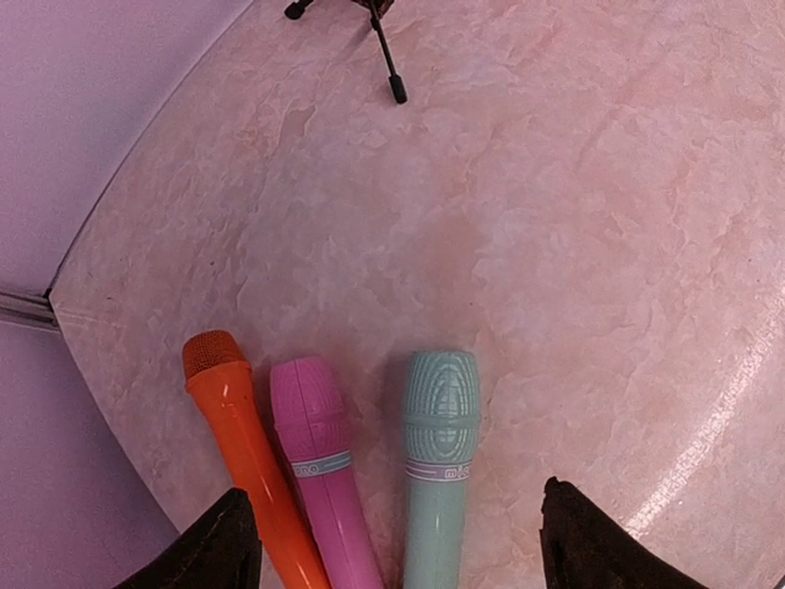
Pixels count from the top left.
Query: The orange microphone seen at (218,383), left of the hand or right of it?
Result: Left.
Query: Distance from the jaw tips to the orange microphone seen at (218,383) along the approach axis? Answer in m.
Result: 0.149 metres.
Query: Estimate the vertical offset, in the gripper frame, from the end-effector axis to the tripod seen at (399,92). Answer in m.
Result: 0.091 metres up.
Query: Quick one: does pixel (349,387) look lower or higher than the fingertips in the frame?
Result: Higher.
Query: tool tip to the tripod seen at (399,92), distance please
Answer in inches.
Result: 11.5 inches.
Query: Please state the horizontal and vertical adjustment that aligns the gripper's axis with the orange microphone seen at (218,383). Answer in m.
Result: 0.114 metres left; 0.080 metres down.
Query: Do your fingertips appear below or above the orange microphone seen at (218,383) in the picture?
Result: Below.
